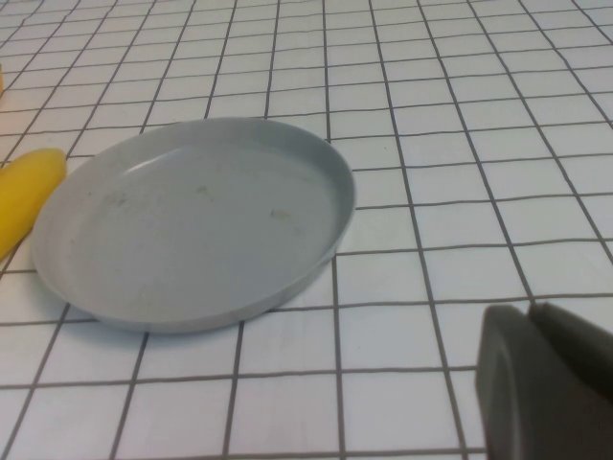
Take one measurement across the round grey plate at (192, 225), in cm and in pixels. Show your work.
Physical span ≈ 17.6 cm
Edges: (32, 246), (353, 206)
Span in pixels = sqrt((353 - 32)^2 + (246 - 206)^2) = 323 px
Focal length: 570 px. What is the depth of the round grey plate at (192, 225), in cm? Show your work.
Depth = focal length * physical span / span in pixels = 570 * 17.6 / 323 = 31.1 cm
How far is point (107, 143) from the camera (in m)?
0.417
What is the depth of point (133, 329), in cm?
27.2
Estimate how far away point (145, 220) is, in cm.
34.2
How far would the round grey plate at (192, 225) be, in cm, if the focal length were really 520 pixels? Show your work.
Depth = focal length * physical span / span in pixels = 520 * 17.6 / 323 = 28.3 cm
